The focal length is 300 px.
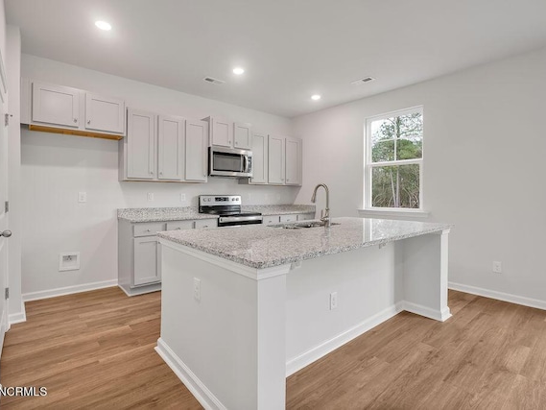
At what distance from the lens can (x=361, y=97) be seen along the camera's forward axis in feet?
15.1

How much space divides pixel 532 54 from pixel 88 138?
16.3ft

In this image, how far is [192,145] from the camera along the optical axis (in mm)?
4054

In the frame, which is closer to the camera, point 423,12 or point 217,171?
point 423,12

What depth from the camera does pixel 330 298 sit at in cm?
219

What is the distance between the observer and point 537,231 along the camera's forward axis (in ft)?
10.4

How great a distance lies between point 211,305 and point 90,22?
2630 millimetres

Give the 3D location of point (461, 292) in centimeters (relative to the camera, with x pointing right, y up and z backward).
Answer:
(225, -105, -367)

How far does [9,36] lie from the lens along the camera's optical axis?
2.60 metres

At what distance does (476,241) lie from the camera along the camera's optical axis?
11.8 feet

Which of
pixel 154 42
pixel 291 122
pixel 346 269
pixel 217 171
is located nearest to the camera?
pixel 346 269

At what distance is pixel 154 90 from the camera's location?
4030 mm

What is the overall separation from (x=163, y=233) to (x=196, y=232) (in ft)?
0.73

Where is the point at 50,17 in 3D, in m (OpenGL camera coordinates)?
(-1.88, 1.58, -2.48)

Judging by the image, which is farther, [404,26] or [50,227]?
[50,227]

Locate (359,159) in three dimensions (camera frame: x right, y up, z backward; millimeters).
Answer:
(1347, 706, -4740)

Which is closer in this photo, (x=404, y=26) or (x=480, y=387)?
(x=480, y=387)

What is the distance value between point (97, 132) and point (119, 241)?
132 centimetres

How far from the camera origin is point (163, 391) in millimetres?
1738

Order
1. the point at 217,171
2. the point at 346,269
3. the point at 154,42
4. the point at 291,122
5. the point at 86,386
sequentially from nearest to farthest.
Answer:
1. the point at 86,386
2. the point at 346,269
3. the point at 154,42
4. the point at 217,171
5. the point at 291,122

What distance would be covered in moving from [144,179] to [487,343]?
3761 mm

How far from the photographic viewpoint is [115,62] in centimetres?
332

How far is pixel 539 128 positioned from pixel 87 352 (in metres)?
4.58
